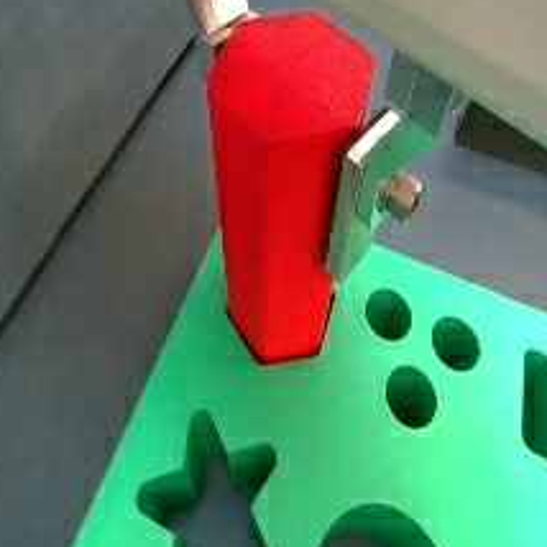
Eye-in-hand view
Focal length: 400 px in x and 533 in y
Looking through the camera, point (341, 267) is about 5.2 in away.
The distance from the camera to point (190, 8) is 5.0 in.
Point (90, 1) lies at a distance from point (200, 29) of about 8.9 in.
